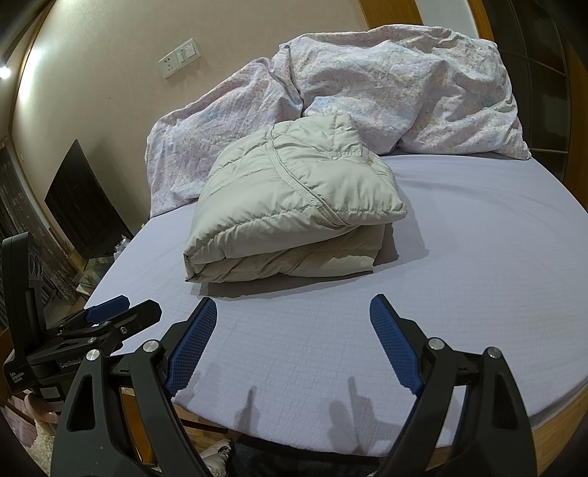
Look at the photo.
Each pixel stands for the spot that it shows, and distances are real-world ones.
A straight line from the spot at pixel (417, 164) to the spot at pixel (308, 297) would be 0.358 m long.
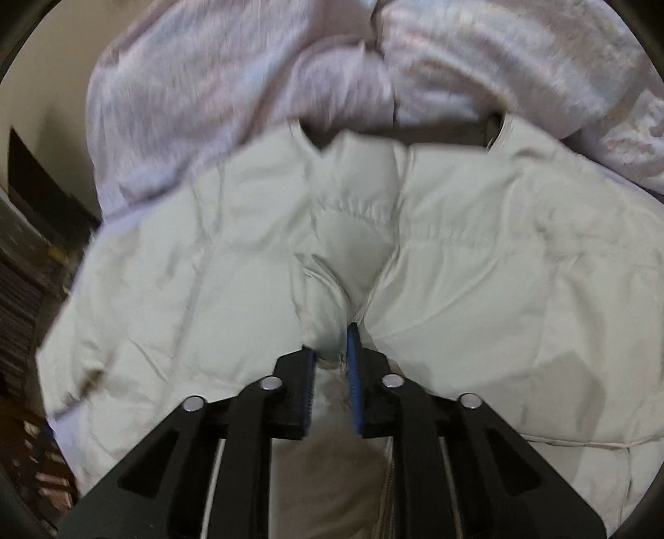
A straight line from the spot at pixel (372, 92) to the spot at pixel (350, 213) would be 0.156 m long.
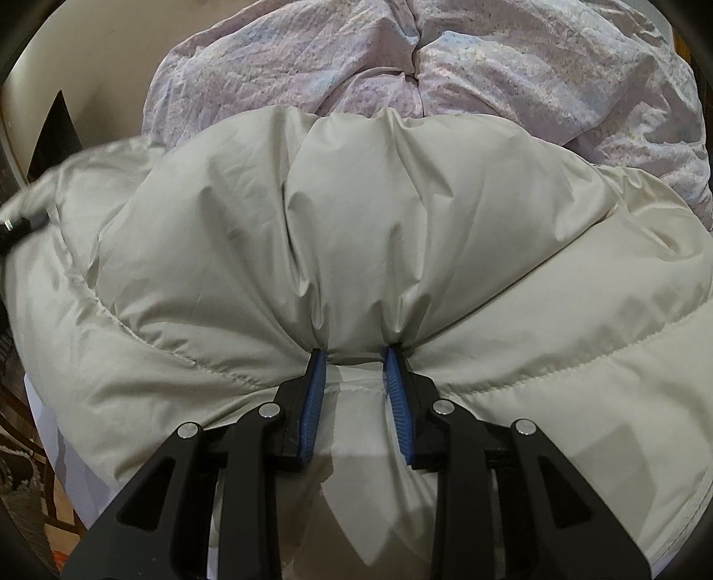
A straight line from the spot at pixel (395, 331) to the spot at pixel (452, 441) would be 0.062 m long.
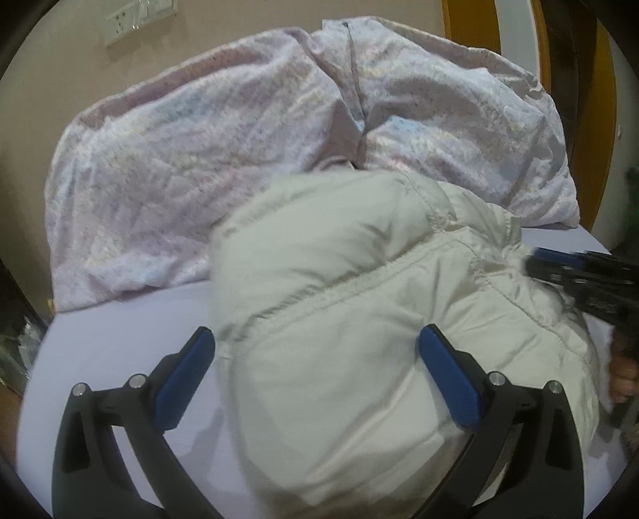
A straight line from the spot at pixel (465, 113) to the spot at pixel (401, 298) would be 0.334 m long.
